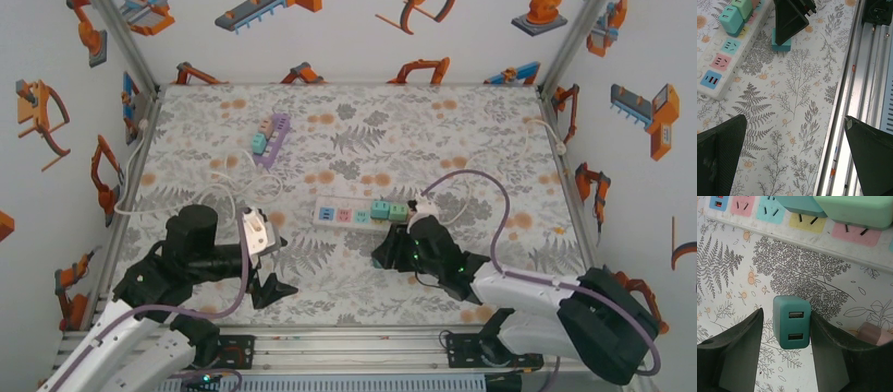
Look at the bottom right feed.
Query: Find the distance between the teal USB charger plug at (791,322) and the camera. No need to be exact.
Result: Close to 13 centimetres.
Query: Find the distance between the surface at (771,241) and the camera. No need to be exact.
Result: Close to 19 centimetres.
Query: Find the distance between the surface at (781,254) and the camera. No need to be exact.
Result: Close to 19 centimetres.
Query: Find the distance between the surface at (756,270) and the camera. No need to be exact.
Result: Close to 21 centimetres.
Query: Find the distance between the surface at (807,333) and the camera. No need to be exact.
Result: Close to 13 centimetres.
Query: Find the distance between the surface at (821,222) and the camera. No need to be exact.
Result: Close to 13 centimetres.
